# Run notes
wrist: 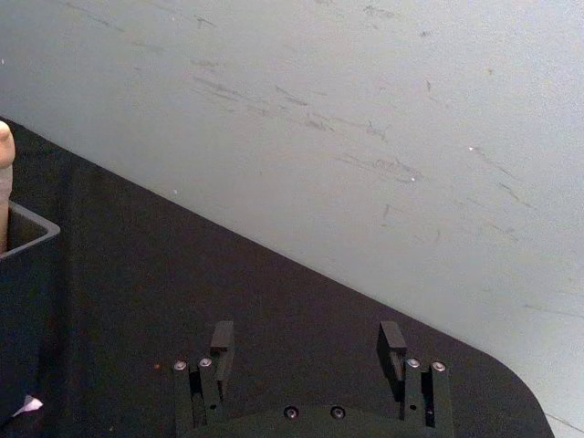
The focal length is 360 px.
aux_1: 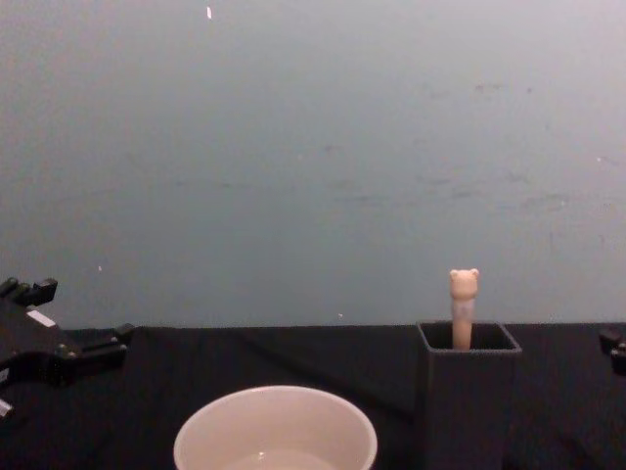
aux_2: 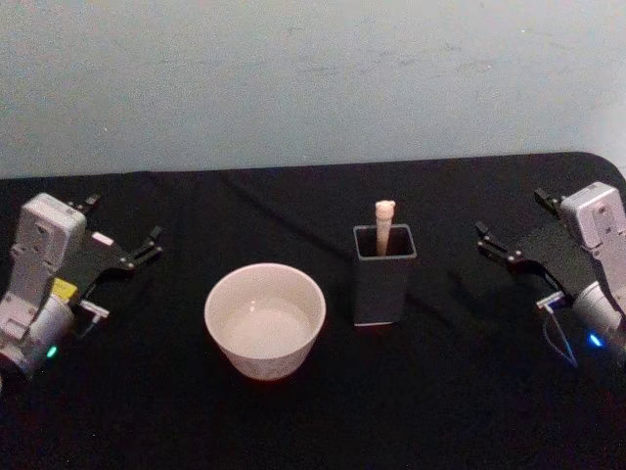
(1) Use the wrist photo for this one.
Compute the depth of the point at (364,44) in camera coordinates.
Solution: 35.2 cm
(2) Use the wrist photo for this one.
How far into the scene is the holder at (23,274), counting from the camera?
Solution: 15.8 cm
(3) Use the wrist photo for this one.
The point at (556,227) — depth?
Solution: 36.1 cm
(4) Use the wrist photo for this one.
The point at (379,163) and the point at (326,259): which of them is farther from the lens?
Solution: the point at (326,259)
